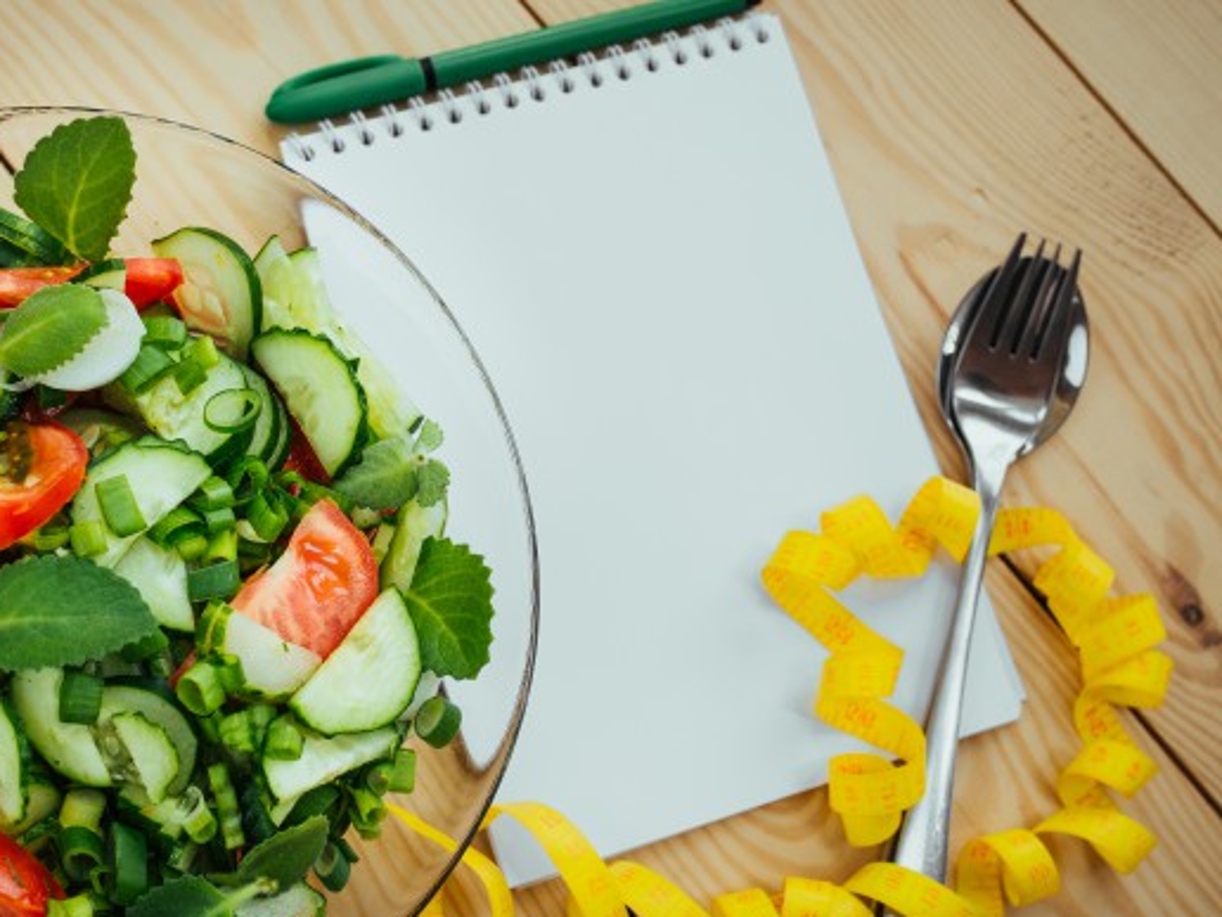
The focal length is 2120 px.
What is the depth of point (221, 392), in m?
0.47
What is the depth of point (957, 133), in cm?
62.1
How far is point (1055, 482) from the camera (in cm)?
61.1
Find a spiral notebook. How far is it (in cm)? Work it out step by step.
Location: (666, 411)
Edge pixels: (588, 55), (744, 809)
Apparent size = sqrt((744 - 588)**2 + (809 - 55)**2) = 770 px
Physical size ~ 21.5 cm
Distance from the camera = focal length * physical size / apparent size = 2120 * 21.5 / 770 = 59.2 cm
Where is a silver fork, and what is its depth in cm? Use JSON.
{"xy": [988, 441], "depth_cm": 59.9}
